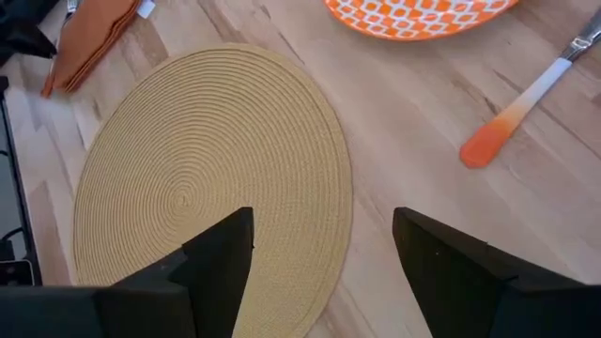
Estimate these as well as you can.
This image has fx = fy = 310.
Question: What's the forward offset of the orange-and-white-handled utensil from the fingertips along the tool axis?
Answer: Around 4.9 inches

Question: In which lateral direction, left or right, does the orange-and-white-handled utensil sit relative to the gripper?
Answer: Right

